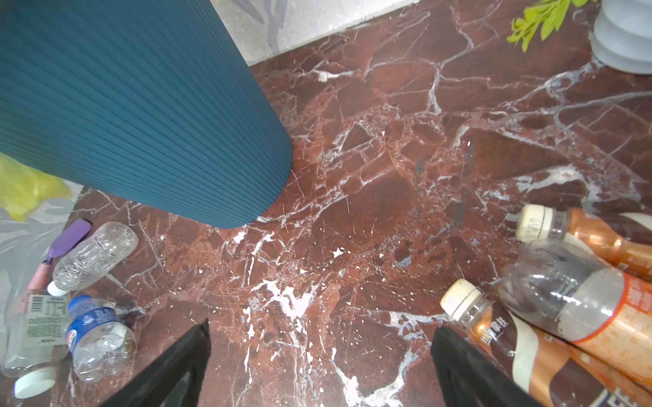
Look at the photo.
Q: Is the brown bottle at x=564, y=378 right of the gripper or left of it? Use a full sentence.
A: For alignment with the brown bottle at x=564, y=378, the direction of travel is right.
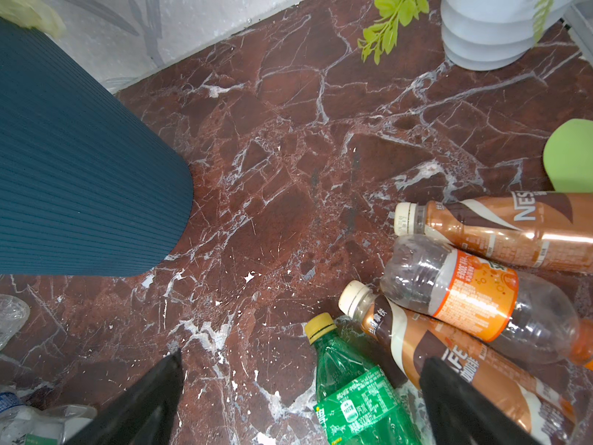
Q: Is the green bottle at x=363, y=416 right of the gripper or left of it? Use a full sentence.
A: For alignment with the green bottle, the direction of travel is right.
